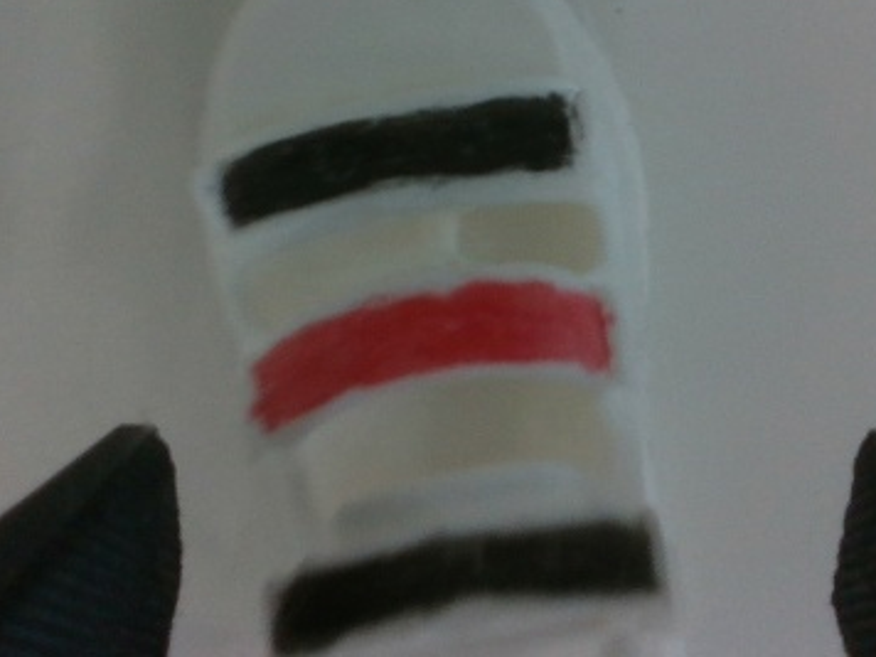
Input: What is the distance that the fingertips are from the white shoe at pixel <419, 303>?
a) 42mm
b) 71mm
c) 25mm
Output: c
